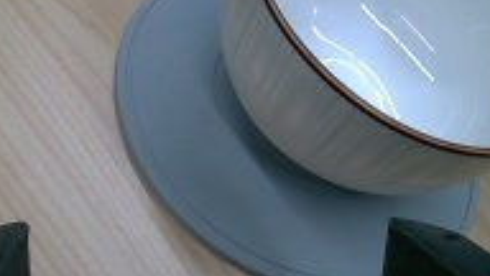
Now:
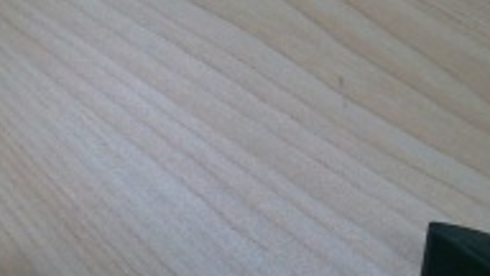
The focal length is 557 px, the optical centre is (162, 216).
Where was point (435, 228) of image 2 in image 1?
on the gripper
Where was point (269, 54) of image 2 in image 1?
out of view
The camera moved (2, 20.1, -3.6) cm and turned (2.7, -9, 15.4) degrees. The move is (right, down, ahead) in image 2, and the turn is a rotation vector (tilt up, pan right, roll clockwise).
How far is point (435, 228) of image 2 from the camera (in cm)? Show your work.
Match in image 1: it moves with the camera, so can't triangulate
Estimated depth ~ 8.4 cm
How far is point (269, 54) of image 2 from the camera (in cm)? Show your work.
Match in image 1: out of view, so can't triangulate
Estimated depth ~ 13.8 cm
